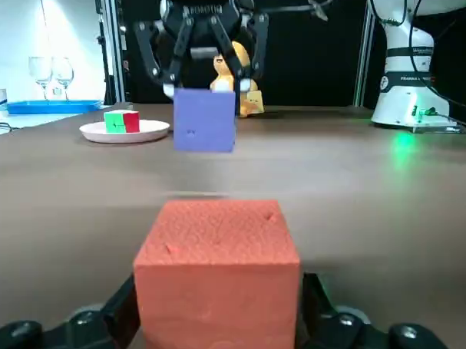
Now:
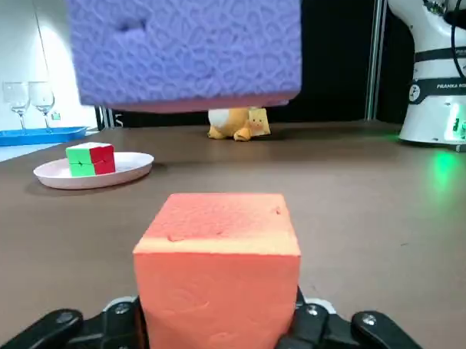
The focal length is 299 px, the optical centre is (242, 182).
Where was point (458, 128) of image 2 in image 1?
[416, 113]
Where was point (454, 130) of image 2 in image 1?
[413, 115]
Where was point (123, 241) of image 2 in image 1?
[157, 169]
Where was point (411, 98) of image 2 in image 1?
[382, 87]
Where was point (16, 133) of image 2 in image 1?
[40, 103]
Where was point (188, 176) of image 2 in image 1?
hidden
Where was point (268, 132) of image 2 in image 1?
[262, 111]
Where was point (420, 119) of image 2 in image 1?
[387, 105]
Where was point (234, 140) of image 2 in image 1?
hidden
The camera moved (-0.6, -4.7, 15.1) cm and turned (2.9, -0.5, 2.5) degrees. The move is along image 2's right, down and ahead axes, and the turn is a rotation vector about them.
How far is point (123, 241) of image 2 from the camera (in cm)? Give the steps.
Match in image 1: (157, 169)
Lens distortion: small
Corrected for the turn = (157, 169) rotated by (-2.9, 0.5, -2.5) degrees = (160, 188)
Shift in y = 188 - 241 = -53 px
Pixels from centre = 188 - 182 = 6 px
Depth = (focal length * move down - pixels from centre * move ahead) / shift = (299 * (-4.7) - 6 * 15.1) / (-53) = (-1405.3 - 90.6) / (-53) = -1495.9 / (-53) = 28.2 cm
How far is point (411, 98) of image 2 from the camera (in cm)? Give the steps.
Match in image 1: (382, 87)
Lens distortion: small
Corrected for the turn = (382, 87) rotated by (-2.9, 0.5, -2.5) degrees = (379, 97)
Shift in x = 379 - 411 = -32 px
Pixels from centre = 379 - 242 = 137 px
Depth = (focal length * move right - pixels from centre * move ahead) / shift = (299 * (-0.6) - 137 * 15.1) / (-32) = (-179.4 - 2068.7) / (-32) = -2248.1 / (-32) = 70.3 cm
